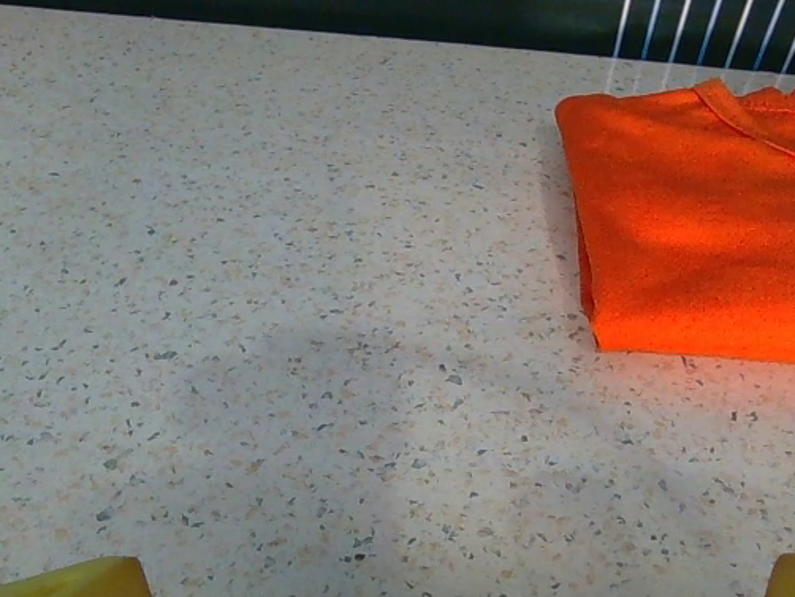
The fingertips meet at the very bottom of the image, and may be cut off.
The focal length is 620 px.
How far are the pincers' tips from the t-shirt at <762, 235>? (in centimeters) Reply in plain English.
Straight-line range from the fingertips to the t-shirt at <762, 235>: 18.6 cm.

